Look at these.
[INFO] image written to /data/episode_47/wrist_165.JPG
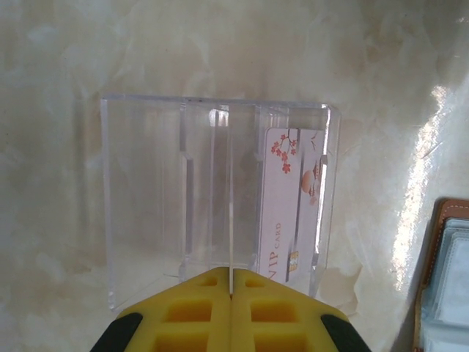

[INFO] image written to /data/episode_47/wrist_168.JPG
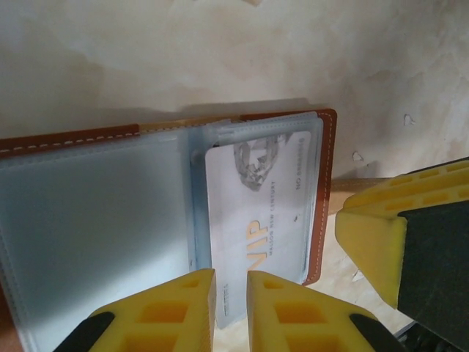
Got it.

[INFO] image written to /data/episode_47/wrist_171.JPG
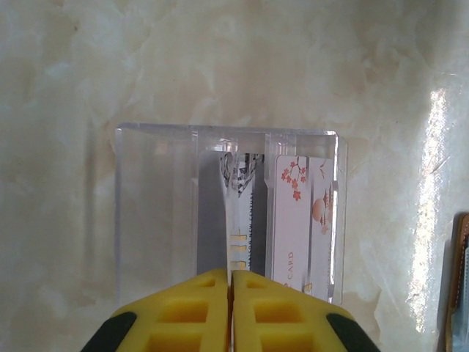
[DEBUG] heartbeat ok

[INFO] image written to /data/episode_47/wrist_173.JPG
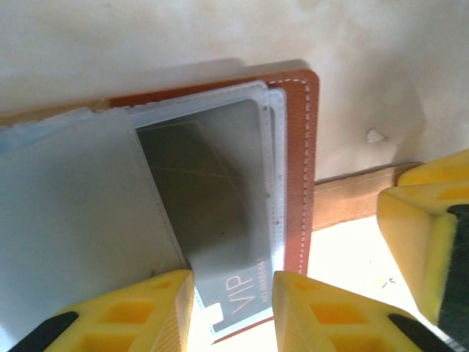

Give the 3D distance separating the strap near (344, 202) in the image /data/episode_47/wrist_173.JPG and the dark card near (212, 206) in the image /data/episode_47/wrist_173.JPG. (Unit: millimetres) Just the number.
57

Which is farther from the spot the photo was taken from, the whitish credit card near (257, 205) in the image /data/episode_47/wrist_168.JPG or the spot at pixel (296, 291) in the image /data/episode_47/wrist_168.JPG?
whitish credit card near (257, 205) in the image /data/episode_47/wrist_168.JPG

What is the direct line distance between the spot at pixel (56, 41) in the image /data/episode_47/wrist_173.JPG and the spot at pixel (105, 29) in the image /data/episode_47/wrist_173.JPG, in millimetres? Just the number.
11

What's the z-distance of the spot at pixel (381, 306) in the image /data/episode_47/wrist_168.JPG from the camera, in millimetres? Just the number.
254

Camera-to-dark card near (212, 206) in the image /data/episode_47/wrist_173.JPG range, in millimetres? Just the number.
86

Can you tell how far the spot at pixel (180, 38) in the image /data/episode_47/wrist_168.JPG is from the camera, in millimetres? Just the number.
101

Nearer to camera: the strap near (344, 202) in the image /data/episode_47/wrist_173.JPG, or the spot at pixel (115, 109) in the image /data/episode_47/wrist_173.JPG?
spot at pixel (115, 109) in the image /data/episode_47/wrist_173.JPG

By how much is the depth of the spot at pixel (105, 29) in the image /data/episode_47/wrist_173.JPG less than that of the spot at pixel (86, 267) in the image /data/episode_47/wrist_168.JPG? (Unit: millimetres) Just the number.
33

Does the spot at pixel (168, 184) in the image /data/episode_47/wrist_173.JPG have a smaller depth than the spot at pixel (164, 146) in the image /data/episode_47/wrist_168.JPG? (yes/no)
yes

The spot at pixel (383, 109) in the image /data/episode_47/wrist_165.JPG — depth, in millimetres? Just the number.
173

